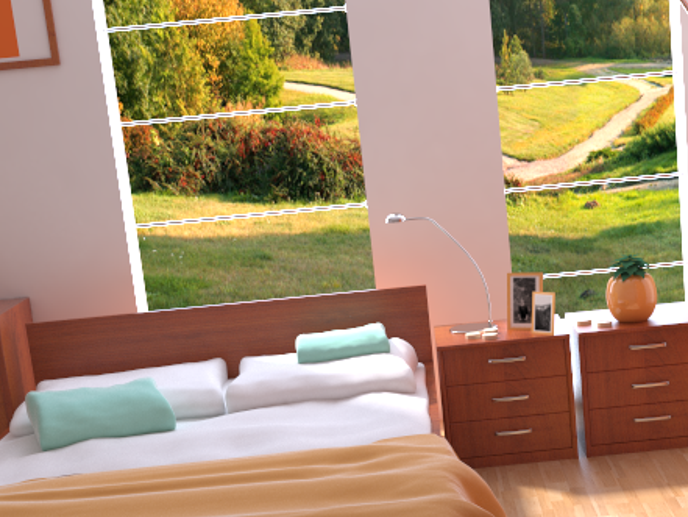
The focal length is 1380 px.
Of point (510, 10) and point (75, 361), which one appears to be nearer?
point (75, 361)

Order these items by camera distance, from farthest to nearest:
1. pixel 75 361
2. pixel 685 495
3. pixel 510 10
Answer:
pixel 510 10 > pixel 75 361 > pixel 685 495

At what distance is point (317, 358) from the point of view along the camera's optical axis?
4.60 meters

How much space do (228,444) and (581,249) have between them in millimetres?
3504

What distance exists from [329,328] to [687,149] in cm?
147

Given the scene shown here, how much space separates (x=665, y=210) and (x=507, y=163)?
0.84 m

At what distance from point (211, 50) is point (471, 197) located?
2453 mm

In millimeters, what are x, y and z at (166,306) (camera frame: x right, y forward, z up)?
(-917, 7290, -256)

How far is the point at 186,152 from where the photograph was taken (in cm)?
721

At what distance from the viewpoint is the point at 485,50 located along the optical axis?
506 centimetres

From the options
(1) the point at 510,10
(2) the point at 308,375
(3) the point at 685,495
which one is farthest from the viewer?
(1) the point at 510,10

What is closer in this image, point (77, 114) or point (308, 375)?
point (308, 375)

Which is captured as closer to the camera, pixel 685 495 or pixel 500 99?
pixel 685 495

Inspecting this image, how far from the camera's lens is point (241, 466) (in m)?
3.65

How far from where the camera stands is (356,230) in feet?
23.9

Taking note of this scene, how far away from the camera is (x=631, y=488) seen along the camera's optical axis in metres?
4.16

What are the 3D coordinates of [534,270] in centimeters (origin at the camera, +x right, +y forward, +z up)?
(99, 718, -6)

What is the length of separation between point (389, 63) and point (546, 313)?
1166mm

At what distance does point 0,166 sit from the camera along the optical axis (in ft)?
17.0

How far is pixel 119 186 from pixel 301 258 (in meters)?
2.22

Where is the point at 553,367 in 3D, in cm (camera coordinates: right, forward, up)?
(69, 450, -36)

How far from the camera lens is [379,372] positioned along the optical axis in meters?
4.43

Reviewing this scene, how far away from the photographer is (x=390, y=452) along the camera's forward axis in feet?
11.8
